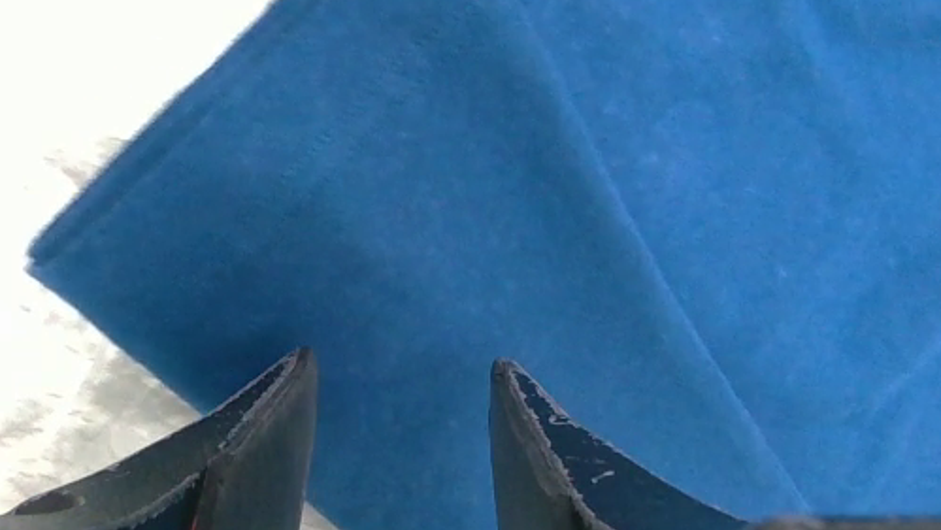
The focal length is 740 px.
Q1. With 11 cm more along my pointing direction, would I still be short of the blue cloth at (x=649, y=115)? (yes/no)
A1. no

Q2. Relative to the gripper, how far over to the left or right is the blue cloth? (in cm) No need to be exact. Use signs: + is right.
A2. 6

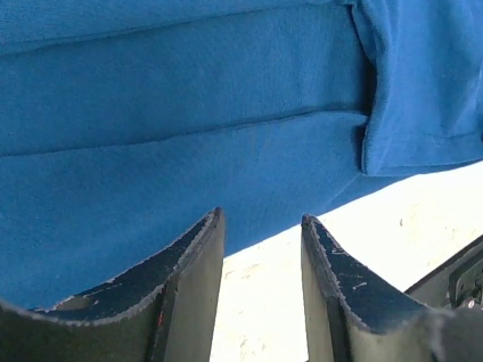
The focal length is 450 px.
Q3. With 20 cm more along my pointing direction, would I still be short of the blue cloth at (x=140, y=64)? (yes/no)
A3. no

Q4. Relative to the gripper, how far over to the left or right is the blue cloth? (in cm) No need to be exact. Count right as positive.
A4. -6

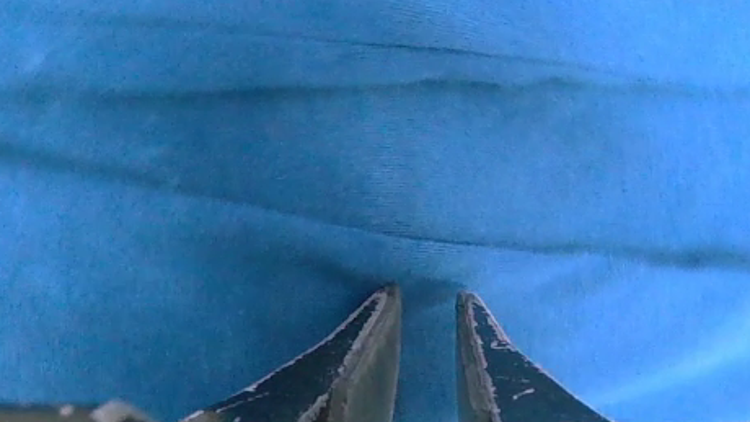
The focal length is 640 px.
Q5. With 10 cm more along my pointing direction, would I still be short of the blue cloth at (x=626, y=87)? (yes/no)
A5. no

Q6. Relative to the gripper, how far over to the left or right is the blue cloth? (in cm) No need to be exact. Count right as positive.
A6. 5

